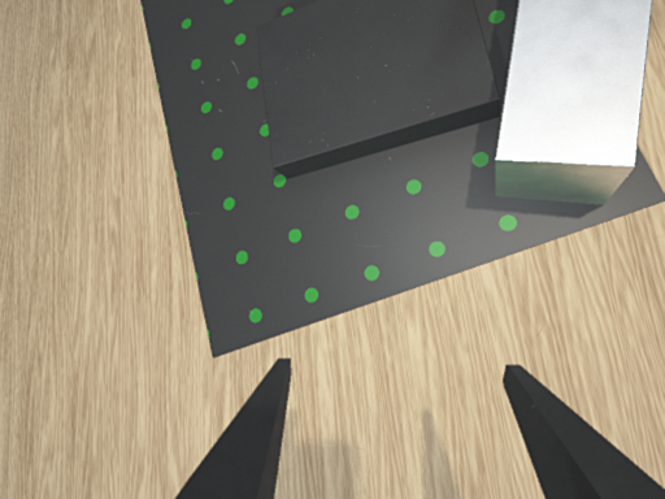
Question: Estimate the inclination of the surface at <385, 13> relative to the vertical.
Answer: 90°

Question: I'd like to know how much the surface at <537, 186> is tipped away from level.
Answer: 90°

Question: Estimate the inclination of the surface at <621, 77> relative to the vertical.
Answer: 90°

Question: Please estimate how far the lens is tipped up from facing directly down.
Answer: 23°

